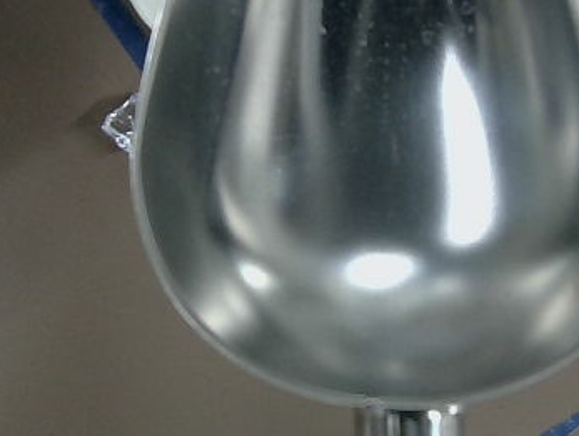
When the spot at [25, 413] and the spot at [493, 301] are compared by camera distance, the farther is the spot at [25, 413].
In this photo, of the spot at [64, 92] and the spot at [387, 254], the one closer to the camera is the spot at [387, 254].
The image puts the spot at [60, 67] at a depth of 30.5 cm.
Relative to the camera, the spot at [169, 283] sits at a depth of 14.9 cm.
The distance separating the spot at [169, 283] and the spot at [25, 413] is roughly 23.8 cm.
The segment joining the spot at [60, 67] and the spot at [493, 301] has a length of 21.9 cm.
